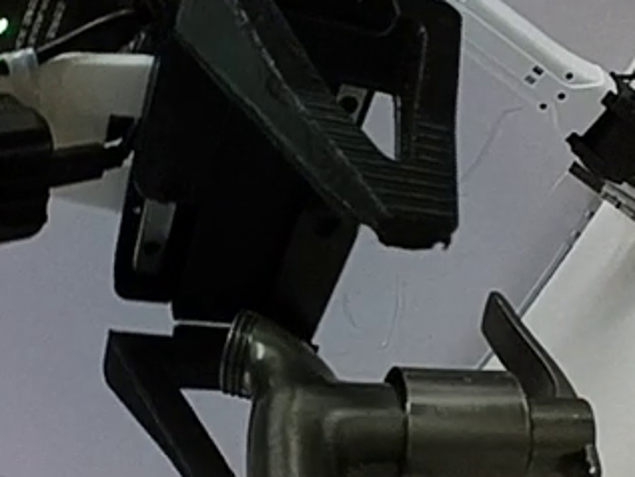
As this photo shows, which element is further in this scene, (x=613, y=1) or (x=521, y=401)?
(x=613, y=1)

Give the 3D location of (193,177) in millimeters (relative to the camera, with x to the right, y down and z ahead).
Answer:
(-33, -16, 179)

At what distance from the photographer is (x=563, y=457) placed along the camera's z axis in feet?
0.40

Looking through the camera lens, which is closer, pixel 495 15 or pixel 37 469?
pixel 495 15

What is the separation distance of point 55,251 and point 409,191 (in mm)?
717

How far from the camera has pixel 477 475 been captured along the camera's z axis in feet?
0.39

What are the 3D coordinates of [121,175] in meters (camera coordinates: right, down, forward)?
(-0.057, -0.018, 0.191)

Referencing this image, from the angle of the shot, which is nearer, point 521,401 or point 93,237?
point 521,401

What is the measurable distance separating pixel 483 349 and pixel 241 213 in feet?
2.33

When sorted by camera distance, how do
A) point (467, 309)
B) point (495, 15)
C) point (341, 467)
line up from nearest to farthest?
point (341, 467) < point (495, 15) < point (467, 309)

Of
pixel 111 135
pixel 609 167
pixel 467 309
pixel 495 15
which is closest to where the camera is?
pixel 111 135

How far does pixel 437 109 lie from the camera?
13.4 centimetres

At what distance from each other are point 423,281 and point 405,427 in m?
0.70

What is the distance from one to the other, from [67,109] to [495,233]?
2.227ft

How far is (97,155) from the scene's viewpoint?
0.17m

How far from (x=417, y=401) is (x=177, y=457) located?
8.2cm

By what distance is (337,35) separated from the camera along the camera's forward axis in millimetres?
151

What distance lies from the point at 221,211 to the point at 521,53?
15.31 inches

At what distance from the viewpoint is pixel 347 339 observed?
0.83 m

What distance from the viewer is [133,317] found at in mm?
793

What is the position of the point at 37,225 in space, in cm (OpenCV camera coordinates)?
(-7.4, -0.3, 16.9)

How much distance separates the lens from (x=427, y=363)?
0.85 meters

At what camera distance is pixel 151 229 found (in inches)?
7.72
